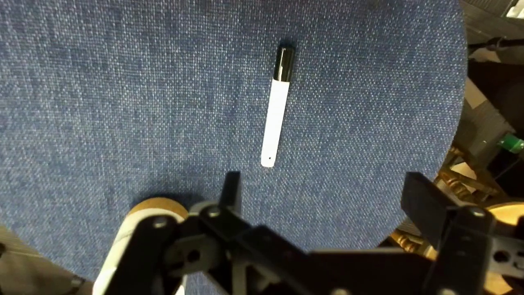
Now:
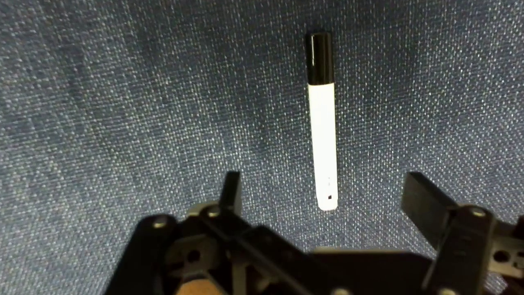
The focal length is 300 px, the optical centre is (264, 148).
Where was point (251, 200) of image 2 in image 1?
[215, 148]
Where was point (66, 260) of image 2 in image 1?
[65, 161]
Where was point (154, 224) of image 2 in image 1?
on the gripper
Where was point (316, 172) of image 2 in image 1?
[264, 139]
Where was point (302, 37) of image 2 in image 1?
[276, 46]
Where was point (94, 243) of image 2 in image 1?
[91, 153]
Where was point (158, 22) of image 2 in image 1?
[182, 9]
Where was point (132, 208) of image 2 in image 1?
[128, 134]
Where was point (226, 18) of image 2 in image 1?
[229, 20]
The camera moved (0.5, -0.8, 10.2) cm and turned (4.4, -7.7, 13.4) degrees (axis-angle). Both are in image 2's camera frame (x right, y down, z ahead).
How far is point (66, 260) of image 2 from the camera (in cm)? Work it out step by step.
Same point in image 1: (65, 161)
Lens distortion: small
Without the rotation = (65, 161) rotated by (-4.4, 7.7, -13.4) degrees = (127, 221)
Disparity in x = 127 - 66 = 61 px
Pixels from centre = 127 - 264 = -137 px
Depth = (focal length * move right - pixels from centre * move ahead) / disparity = (300 * 0.5 - (-137) * 10.2) / 61 = (150 - (-1397.4)) / 61 = 1547.4 / 61 = 25.4 cm
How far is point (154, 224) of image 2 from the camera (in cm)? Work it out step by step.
Same point in image 1: it moves with the camera, so can't triangulate
Depth by eye ≈ 10.5 cm
